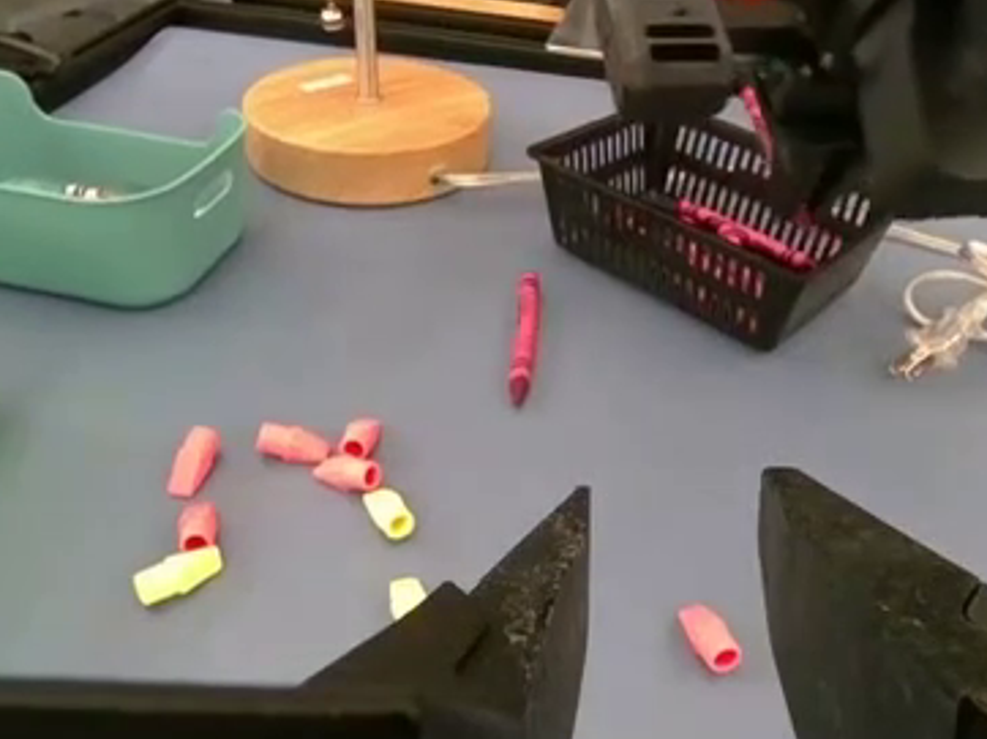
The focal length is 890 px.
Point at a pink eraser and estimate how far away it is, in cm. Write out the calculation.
Pixel: (707, 631)
Opposite edges: (688, 605), (731, 669)
Apparent span = sqrt((731 - 688)^2 + (669 - 605)^2) = 77 px
Actual span ≈ 2.3 cm
Distance = focal length * actual span / apparent span = 890 * 2.3 / 77 = 26.6 cm
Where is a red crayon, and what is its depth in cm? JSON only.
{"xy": [524, 350], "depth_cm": 37.3}
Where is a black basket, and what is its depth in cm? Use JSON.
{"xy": [628, 148], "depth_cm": 47.4}
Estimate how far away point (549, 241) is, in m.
0.457
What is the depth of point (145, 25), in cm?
62.3
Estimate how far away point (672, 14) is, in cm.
26.2
